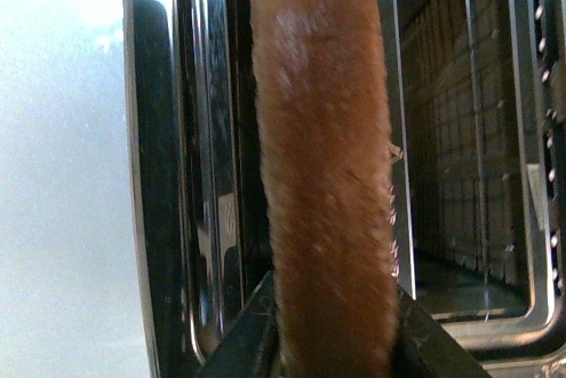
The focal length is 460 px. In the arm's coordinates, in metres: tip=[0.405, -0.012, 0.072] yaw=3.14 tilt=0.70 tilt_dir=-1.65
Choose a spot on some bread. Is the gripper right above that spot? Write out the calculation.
Bread: pixel (320, 160)
Where the gripper would land: (327, 289)
Offset right in the image ≈ -0.006 m
Offset up in the image ≈ 0.020 m
Image right, in the arm's axes = (cos(yaw), sin(yaw)) = (cos(3.14), sin(3.14)) = (-1.000, 0.002)
Image up, in the arm's axes = (-sin(yaw), cos(yaw)) = (-0.002, -1.000)
Move = offset right * image right + offset up * image up = -0.006 * (-1.000, 0.002) + 0.020 * (-0.002, -1.000) = (0.006, -0.020) m
Target = tip + move = (0.405, -0.012) + (0.006, -0.020) = (0.411, -0.032) m
Distance to move = sqrt(0.006^2 + (-0.020)^2) = 0.021 m
Lined up (within 0.02 m)? 0.021 >= 0.02, so no
